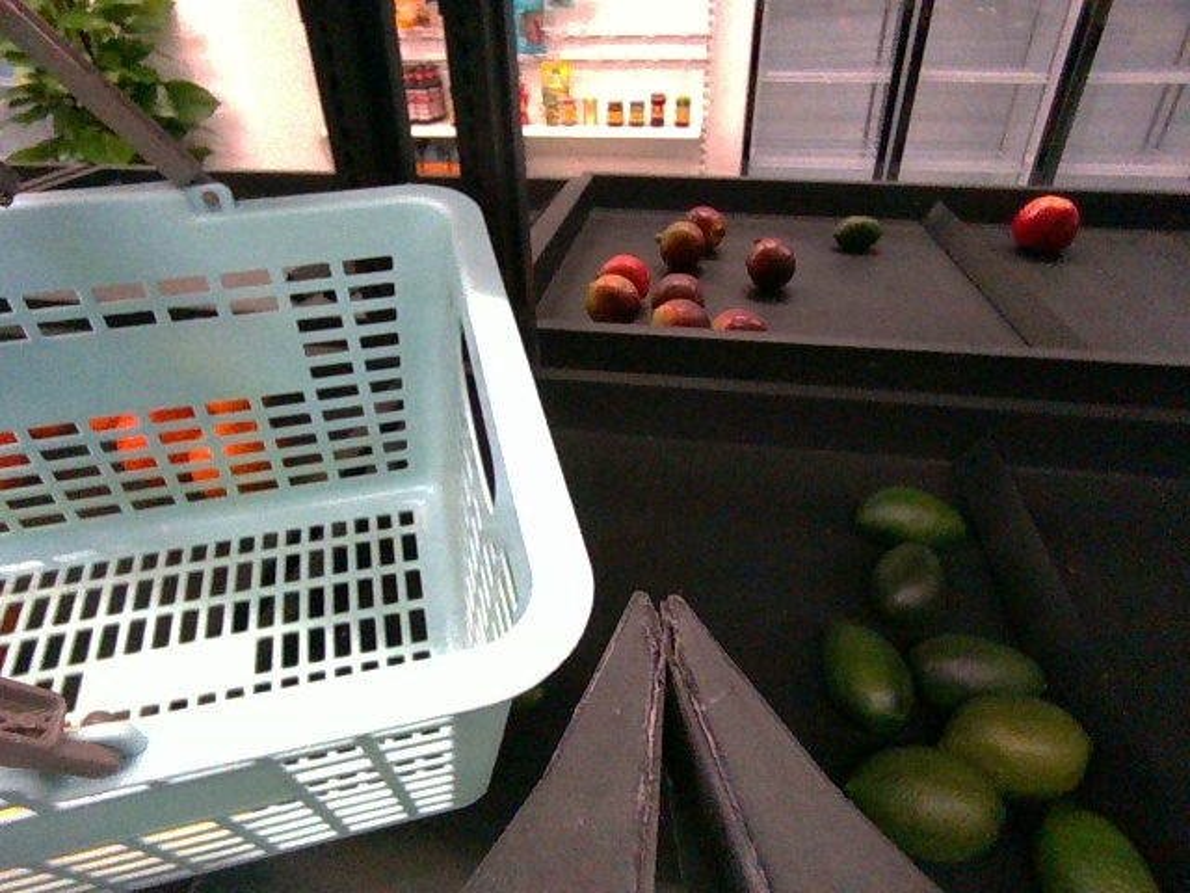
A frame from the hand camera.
Looking through the camera, the basket is about 46.1 cm away.
Looking through the camera, the avocado seen at (956, 668) is about 52.9 cm away.
The physical width of the avocado seen at (956, 668) comes out to 4.2 cm.
In real life, the avocado seen at (956, 668) is about 8.4 cm long.
